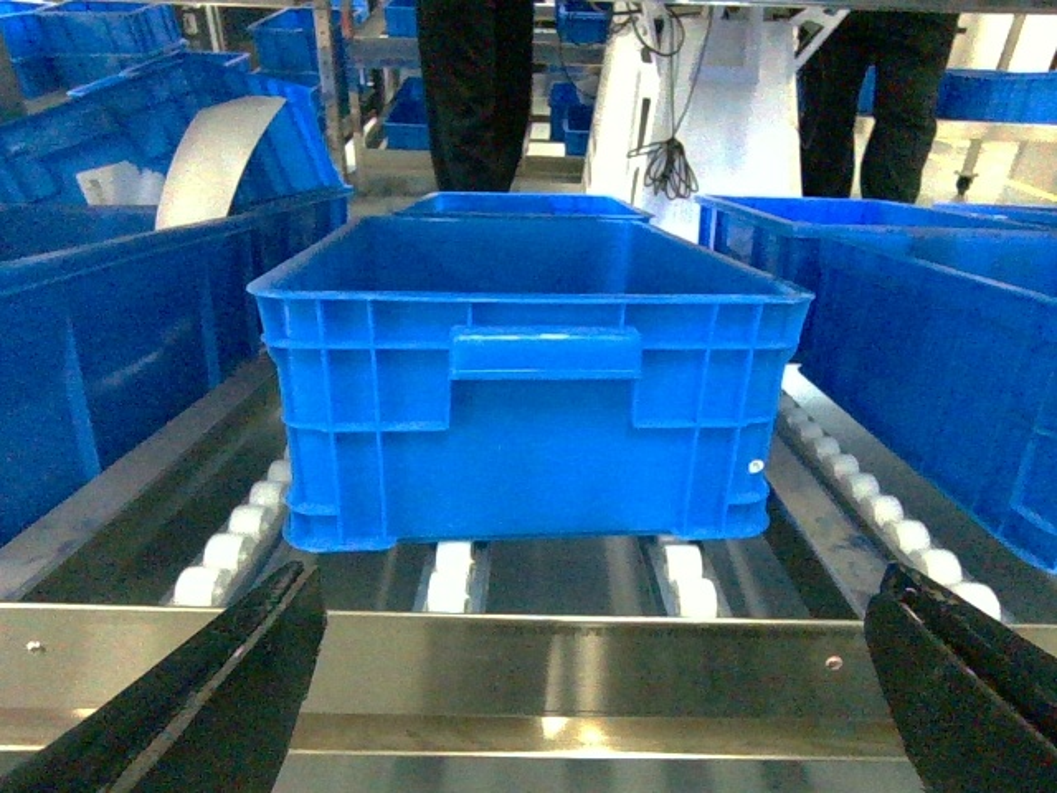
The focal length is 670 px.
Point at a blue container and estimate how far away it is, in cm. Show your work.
Location: (545, 375)
Edges: (281, 386), (781, 369)
Size in pixels = √((781 − 281)² + (386 − 369)²) = 500 px
Real size ≈ 29.2 cm
Distance = focal length × real size ÷ size in pixels = 670 × 29.2 ÷ 500 = 39.1 cm
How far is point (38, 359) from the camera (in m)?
0.413
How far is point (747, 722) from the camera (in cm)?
36.6
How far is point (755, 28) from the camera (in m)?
1.436
